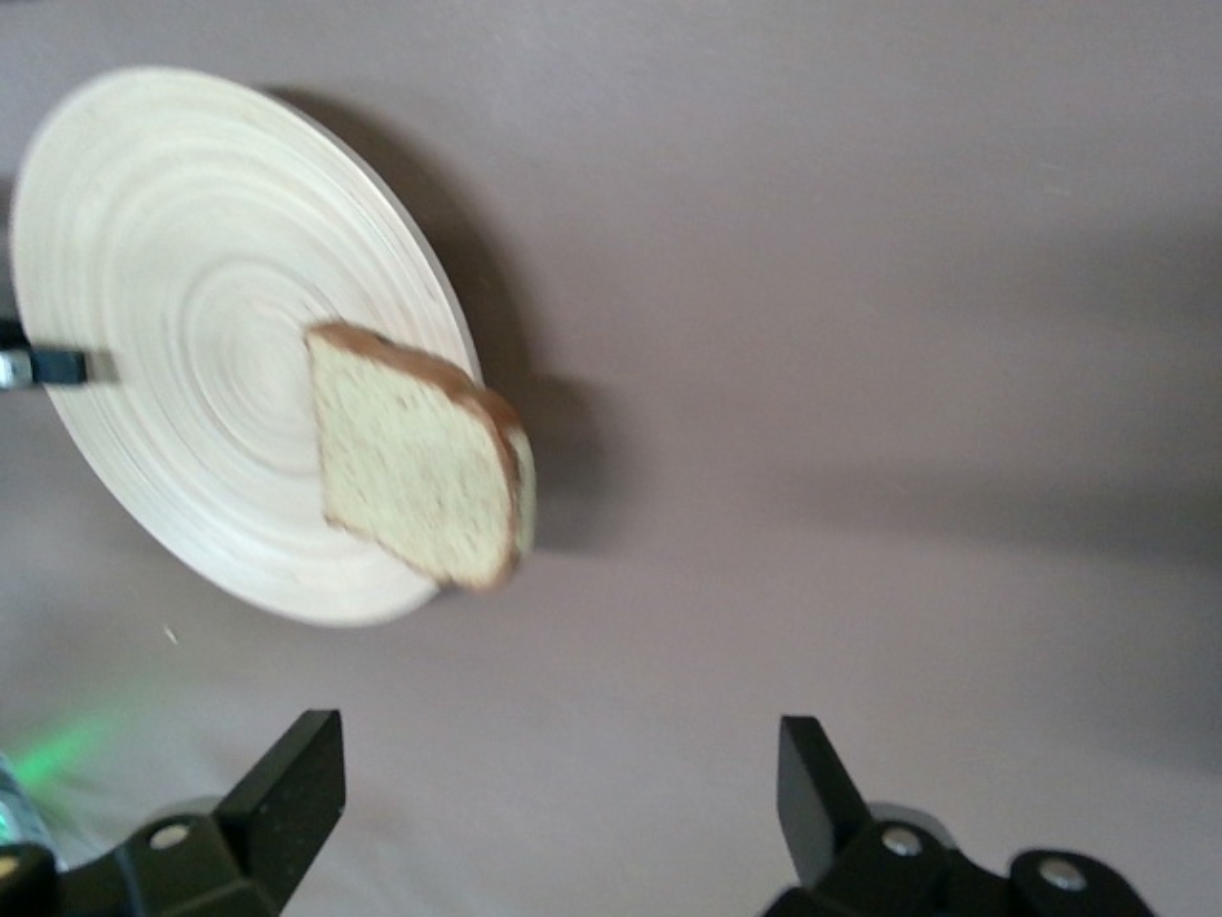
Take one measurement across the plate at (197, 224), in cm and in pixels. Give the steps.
Actual span: about 30.5 cm
Edges: (95, 78), (408, 610)
Apparent span = sqrt((408 - 95)^2 + (610 - 78)^2) = 617 px
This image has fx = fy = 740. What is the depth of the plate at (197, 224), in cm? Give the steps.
Distance = focal length * actual span / apparent span = 740 * 30.5 / 617 = 36.6 cm
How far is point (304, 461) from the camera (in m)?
0.431
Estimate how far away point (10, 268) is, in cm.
45.9
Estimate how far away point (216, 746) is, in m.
0.611
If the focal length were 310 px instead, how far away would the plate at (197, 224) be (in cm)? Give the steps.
Distance = focal length * actual span / apparent span = 310 * 30.5 / 617 = 15.3 cm
